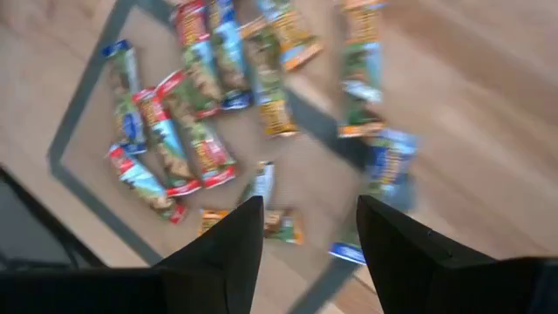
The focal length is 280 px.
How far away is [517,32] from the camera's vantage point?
24.4 centimetres

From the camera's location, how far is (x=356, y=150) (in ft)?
0.959

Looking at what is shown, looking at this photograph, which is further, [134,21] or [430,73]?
[134,21]

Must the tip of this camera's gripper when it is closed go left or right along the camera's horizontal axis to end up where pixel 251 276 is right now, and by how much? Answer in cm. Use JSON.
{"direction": "left", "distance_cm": 2.0}

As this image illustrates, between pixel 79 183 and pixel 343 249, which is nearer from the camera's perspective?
pixel 343 249

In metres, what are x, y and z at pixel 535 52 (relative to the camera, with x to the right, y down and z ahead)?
(0.217, -0.091, 0.242)

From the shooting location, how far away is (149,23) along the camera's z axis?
0.346 meters

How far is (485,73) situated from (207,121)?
0.285 meters

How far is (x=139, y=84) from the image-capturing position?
1.163ft

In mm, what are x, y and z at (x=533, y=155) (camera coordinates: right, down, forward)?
(223, -2, 250)

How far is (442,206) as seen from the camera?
0.275m

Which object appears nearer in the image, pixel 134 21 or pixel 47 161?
pixel 134 21

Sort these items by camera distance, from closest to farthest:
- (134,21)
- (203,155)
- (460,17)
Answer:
(460,17) → (203,155) → (134,21)

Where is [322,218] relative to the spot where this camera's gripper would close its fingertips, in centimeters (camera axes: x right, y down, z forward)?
(3.3, 4.7, 20.1)

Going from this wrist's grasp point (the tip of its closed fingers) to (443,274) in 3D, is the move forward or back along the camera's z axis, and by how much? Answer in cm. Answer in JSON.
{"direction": "back", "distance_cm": 5.3}

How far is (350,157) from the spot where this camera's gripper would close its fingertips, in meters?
0.196

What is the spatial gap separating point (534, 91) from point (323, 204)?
0.216 m

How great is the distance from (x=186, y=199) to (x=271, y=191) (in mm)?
114

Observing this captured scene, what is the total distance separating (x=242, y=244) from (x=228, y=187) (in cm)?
27.3

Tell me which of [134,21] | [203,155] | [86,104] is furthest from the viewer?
[86,104]

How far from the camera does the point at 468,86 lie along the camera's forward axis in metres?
0.258

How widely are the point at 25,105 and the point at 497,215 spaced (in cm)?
62.2

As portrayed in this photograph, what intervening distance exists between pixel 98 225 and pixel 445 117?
460 mm

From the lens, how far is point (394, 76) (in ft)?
0.901

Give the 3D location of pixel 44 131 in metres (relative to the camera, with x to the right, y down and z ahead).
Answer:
(-0.352, -0.040, 0.415)

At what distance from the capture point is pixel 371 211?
3.47 inches

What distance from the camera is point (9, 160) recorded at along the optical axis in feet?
1.455
